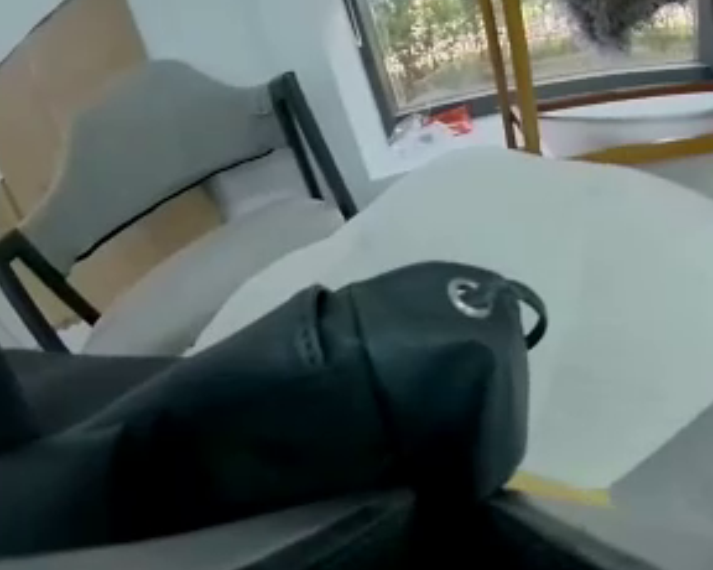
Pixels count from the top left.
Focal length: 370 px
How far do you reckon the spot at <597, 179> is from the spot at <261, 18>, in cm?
Around 63 cm

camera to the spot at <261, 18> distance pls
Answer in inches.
Around 24 in

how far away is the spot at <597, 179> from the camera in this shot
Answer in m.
Around 0.33 m

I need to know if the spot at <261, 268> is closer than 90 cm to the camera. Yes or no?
Yes

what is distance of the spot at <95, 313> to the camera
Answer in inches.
Around 23 in

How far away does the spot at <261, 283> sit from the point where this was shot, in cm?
Around 42 cm

